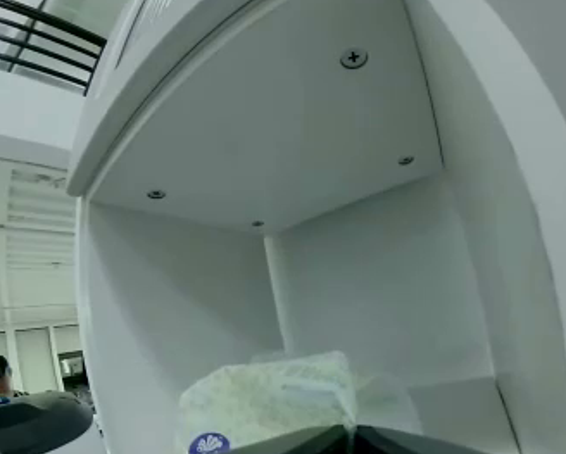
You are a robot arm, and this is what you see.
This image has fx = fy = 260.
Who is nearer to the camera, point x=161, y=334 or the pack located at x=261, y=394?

pack located at x=261, y=394

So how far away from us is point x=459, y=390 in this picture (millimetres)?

176

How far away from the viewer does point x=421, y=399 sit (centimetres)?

19.3

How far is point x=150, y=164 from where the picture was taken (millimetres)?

202

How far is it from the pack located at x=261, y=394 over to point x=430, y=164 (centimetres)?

25.3

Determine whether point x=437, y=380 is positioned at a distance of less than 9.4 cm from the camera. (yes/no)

no

